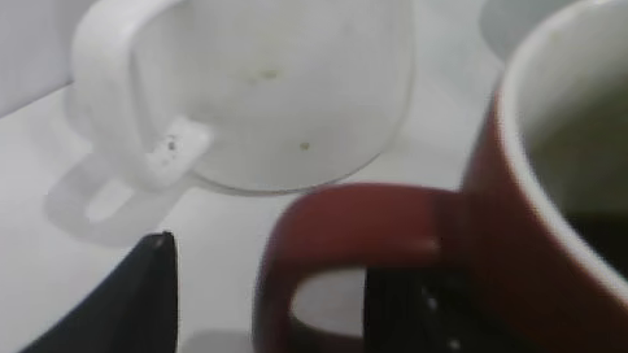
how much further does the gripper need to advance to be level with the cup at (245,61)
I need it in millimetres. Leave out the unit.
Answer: 51
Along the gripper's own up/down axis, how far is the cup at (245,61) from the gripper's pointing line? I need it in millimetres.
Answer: 31 up
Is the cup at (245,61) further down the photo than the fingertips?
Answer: no
